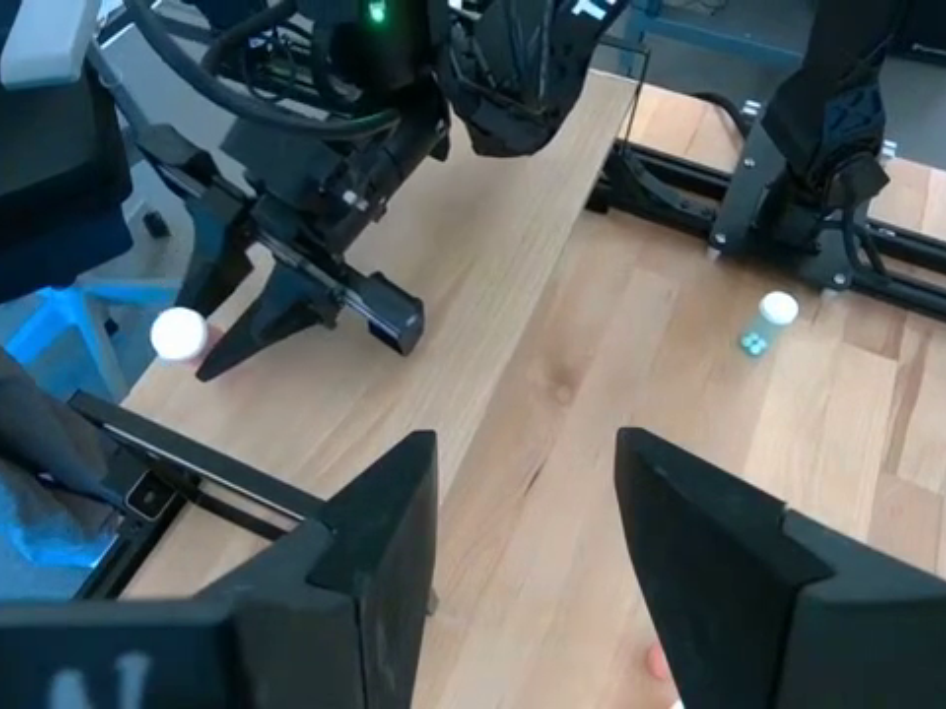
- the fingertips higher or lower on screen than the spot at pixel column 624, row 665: Higher.
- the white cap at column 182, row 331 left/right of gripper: Left.
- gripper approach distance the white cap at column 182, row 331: 0.201m.
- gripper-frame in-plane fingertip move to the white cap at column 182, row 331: Left 0.155m, down 0.046m.
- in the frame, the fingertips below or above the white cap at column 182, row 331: Below.
